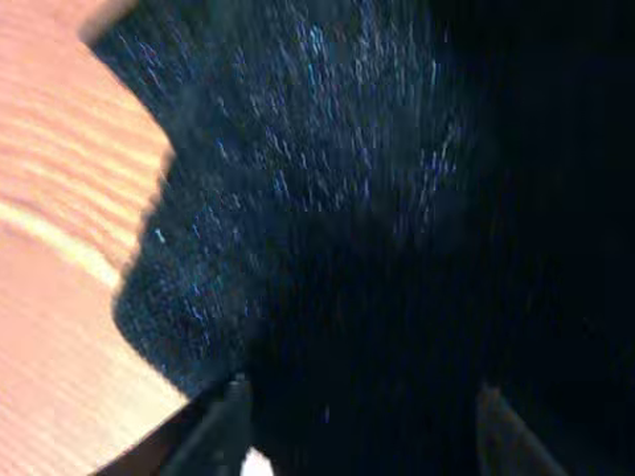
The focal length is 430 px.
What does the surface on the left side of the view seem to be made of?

Wood, or a wood-look material

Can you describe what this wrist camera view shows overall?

A dark, nearly black piece of what looks like fabric fills most of the view. It lies on a light, warm-toned surface with a wood-like grain, which shows on the left. Dark, blurry shapes that look like the gripper's fingers poke in at the bottom edge.

I'd like the distance from the camera to the spot at (490,21). I need it in cm. Return JSON.

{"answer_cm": 14.4}

Straight-line distance, the spot at (390,255) to the black fabric @ (364,198), in cm? Return JSON.

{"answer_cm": 2.2}

Which would the camera see as farther away: the spot at (99,216) or the black fabric @ (364,198)? Return JSON.

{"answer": "spot at (99,216)"}

Of the spot at (390,255) and the spot at (192,70), which lies nearer to the camera? Return JSON.

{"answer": "spot at (390,255)"}

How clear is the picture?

It is blurry, and the dark areas have lost most of their detail.

